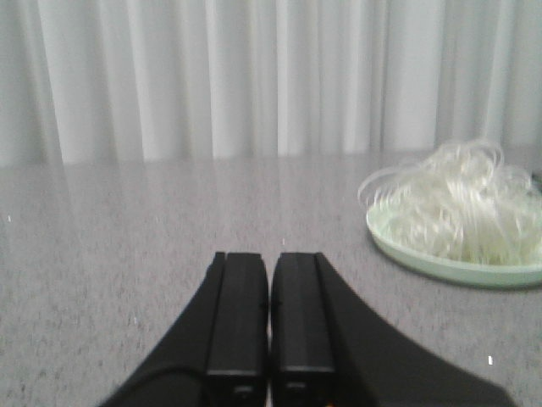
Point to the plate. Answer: [439, 267]
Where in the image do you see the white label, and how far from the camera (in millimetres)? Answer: I don't see a white label.
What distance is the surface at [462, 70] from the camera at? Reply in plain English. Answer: It's 787 millimetres away.
